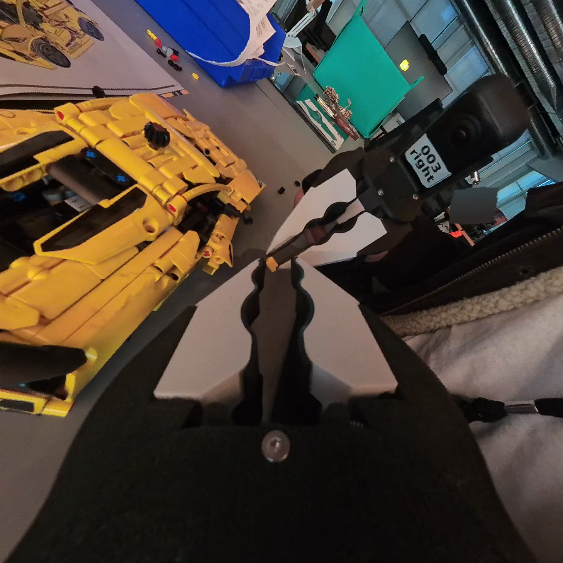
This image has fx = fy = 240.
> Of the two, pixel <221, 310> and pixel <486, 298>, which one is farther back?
Pixel <486, 298>.
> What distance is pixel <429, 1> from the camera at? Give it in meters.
4.602m.
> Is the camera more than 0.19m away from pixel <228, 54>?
Yes.
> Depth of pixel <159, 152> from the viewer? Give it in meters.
0.140m.
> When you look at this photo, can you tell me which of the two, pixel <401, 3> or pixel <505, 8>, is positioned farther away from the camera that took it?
Pixel <401, 3>.
